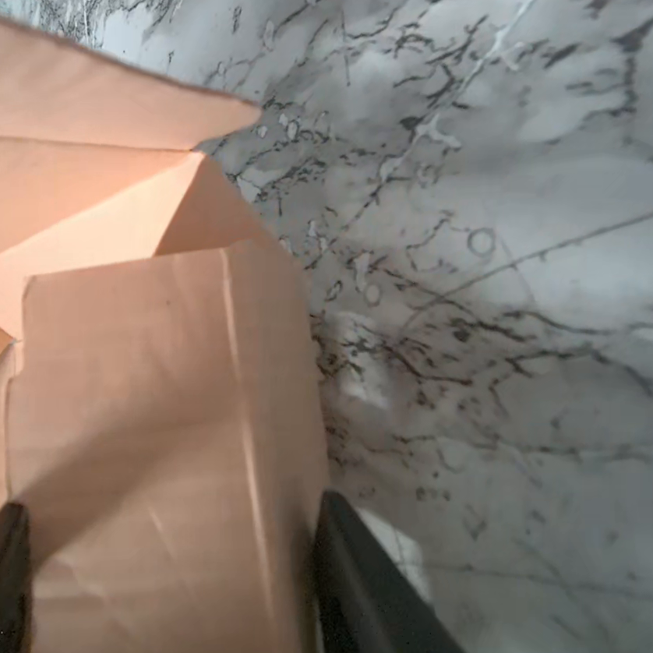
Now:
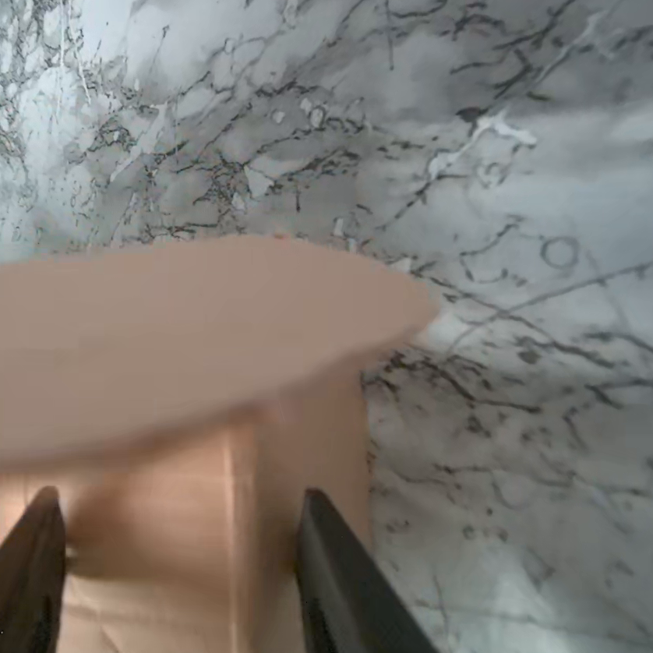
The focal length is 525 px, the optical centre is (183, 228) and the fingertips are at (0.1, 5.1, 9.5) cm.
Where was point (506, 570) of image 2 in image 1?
[450, 526]
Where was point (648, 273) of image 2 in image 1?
[548, 256]
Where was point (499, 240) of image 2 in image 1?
[435, 233]
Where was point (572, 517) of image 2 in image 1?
[498, 475]
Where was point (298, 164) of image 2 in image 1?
[278, 173]
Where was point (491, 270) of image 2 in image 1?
[430, 260]
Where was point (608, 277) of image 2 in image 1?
[518, 262]
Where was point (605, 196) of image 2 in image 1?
[514, 191]
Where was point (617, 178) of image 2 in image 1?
[522, 174]
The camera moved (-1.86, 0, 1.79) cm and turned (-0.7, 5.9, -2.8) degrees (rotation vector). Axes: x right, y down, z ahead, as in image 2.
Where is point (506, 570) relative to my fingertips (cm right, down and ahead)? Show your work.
Same point in image 1: (450, 526)
Lens distortion: small
Corrected for the turn = (450, 526) rotated by (0.7, -5.9, 2.8) degrees = (370, 516)
Shift in x = 370 - 506 = -136 px
Pixels from centre = 370 - 183 = 187 px
Depth = (focal length * move right - pixels from centre * move ahead) / shift = (525 * (-1.86) - 187 * 1.79) / (-136) = (-976.5 - 334.73) / (-136) = -1311.23 / (-136) = 9.6 cm
Right of the camera ≈ 5.9 cm
Down from the camera ≈ 5.9 cm
Offset = (right, down, depth) - fingertips = (5.9, 5.9, 9.6) - (0.1, 5.1, 9.5) = (5.8, 0.8, 0.1) cm
Between the fingers? no
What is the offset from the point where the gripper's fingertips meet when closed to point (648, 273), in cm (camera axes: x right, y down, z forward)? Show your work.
Same point in image 1: (548, 256)
Lens distortion: small
Corrected for the turn = (548, 256) rotated by (0.7, -5.9, 2.8) degrees = (471, 263)
Shift in x = 471 - 648 = -177 px
Pixels from centre = 471 - 183 = 288 px
Depth = (focal length * move right - pixels from centre * move ahead) / shift = (525 * (-1.86) - 288 * 1.79) / (-177) = (-976.5 - 515.52) / (-177) = -1492.02 / (-177) = 8.4 cm
Right of the camera = (x - centre x) * depth / focal length = (648 - 183) * 8.4 / 525 = 7.4 cm
Down from the camera = (y - centre y) * depth / focal length = (273 - 228) * 8.4 / 525 = 0.7 cm
Offset = (right, down, depth) - fingertips = (7.4, 0.7, 8.4) - (0.1, 5.1, 9.5) = (7.3, -4.4, -1.1) cm
Between the fingers? no
